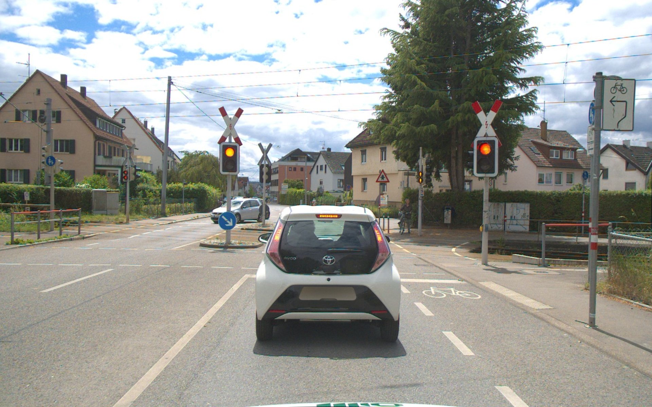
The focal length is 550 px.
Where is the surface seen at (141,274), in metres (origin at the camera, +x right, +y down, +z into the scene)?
(-3.86, 1.44, 11.14)

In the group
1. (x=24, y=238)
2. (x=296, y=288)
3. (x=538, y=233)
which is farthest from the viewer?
(x=538, y=233)

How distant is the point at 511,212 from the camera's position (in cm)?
2732

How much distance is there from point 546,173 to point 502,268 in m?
49.9

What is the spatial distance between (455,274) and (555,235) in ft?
49.8

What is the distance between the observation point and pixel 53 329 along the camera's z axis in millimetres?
6418

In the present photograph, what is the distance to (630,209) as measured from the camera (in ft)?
84.0

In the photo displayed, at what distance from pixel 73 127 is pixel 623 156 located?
64223mm

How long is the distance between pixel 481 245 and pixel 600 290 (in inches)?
530

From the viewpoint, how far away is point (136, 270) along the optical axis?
11977mm

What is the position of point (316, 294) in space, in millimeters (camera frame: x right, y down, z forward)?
(-156, 967, 5876)

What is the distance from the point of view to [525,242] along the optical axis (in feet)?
77.6

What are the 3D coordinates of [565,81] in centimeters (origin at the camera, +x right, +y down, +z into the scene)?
(750, -362, 1753)

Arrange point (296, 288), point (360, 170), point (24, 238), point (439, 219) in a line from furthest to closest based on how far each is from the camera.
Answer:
1. point (360, 170)
2. point (439, 219)
3. point (24, 238)
4. point (296, 288)

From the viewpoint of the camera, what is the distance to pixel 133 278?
1075cm

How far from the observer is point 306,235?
19.5 feet

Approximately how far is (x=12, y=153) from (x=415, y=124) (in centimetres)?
4427

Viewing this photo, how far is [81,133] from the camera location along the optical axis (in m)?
54.2

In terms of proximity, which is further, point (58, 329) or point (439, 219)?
point (439, 219)

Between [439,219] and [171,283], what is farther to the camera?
[439,219]

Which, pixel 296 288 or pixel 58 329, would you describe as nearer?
pixel 296 288

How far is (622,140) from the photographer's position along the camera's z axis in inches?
2860

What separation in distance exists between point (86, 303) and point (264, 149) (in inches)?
905
